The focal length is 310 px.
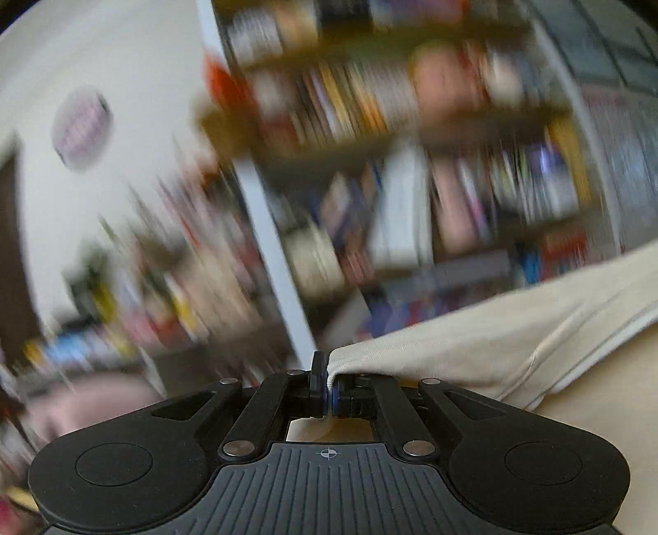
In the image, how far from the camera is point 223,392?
3.32 inches

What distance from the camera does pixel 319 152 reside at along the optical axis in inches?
22.71

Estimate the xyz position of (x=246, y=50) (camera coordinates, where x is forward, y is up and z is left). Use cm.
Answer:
(54.6, 54.3, 19.6)

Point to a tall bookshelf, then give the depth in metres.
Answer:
(411, 165), 0.562 metres

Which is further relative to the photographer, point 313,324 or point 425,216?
point 313,324

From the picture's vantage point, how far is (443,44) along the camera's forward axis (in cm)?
55.5

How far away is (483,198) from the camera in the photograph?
609 millimetres

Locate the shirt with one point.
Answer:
(494, 342)

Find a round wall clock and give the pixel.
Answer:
(82,124)

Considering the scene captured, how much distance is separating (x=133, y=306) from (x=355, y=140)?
0.664m

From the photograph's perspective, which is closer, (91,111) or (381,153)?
(381,153)

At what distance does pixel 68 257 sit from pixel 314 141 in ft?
3.356

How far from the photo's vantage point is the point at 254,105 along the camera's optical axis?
1.871 ft

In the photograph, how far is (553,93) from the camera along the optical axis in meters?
0.589

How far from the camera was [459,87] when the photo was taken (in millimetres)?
525

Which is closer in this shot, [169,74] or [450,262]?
[450,262]

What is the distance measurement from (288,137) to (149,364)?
63.4 centimetres

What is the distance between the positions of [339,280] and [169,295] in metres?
0.367

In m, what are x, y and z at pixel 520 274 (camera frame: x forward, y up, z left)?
(0.680, 0.025, -0.486)

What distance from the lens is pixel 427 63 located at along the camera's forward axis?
53.5 centimetres
